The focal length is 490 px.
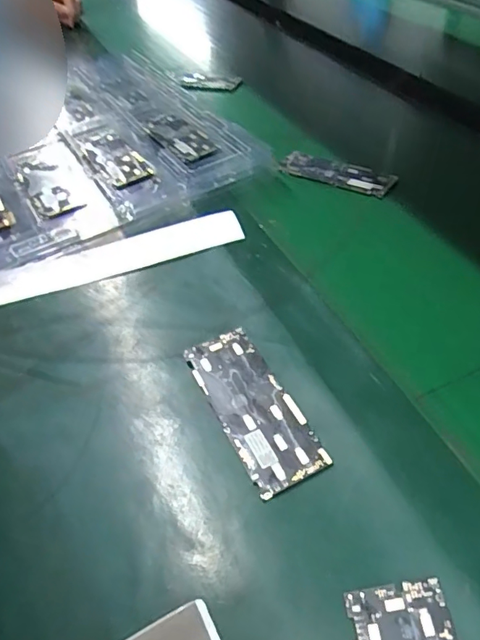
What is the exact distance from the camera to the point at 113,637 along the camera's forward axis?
222 mm

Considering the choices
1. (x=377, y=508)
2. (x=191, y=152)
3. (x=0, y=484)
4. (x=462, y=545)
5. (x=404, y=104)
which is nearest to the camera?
(x=462, y=545)

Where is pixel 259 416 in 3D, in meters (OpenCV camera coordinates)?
(0.013, 0.059, 0.296)

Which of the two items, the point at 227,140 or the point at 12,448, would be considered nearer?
the point at 12,448

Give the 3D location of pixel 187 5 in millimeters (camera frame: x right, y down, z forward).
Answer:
(-108, -712, 1237)

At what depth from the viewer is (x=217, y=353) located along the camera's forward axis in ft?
1.105

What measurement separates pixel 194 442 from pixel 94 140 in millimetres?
400

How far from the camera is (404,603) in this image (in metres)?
0.204

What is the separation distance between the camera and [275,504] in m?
0.254

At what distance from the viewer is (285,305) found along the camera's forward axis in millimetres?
372

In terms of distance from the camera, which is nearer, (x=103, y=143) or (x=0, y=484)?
(x=0, y=484)

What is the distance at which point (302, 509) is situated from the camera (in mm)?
249

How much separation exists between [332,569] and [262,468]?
6.7 cm

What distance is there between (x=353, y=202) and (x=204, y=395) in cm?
27.0

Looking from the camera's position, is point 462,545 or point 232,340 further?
point 232,340

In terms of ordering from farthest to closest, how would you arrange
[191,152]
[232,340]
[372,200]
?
[191,152]
[372,200]
[232,340]

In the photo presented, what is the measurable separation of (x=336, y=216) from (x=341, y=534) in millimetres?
320

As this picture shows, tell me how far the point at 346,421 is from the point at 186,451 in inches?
3.81

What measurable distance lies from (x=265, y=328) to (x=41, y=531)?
186mm

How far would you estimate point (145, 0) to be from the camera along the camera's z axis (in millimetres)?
1352

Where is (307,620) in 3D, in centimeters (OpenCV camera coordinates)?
(3.1, 13.7, 21.0)

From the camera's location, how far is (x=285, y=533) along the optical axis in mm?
241

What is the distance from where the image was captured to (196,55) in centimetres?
130.8
